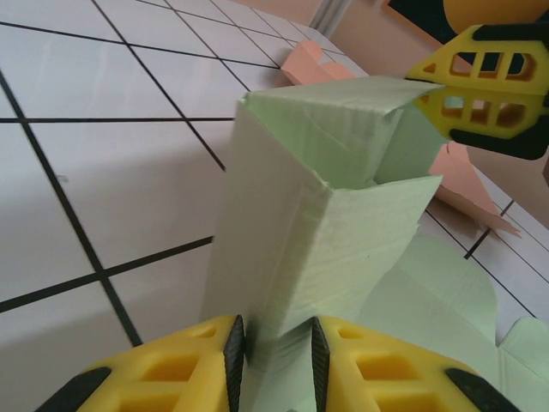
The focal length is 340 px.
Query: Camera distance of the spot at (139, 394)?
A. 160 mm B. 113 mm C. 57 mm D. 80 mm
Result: C.
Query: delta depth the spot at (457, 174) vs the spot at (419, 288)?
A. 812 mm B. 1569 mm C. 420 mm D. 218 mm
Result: D.
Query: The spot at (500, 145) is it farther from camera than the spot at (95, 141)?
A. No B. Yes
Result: A.
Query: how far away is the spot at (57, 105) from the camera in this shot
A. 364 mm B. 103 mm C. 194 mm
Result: C.
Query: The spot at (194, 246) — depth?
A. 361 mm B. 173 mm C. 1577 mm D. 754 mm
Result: B.
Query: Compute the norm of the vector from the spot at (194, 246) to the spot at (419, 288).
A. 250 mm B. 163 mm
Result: B.
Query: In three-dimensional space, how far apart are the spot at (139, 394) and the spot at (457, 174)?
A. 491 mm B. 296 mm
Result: A.
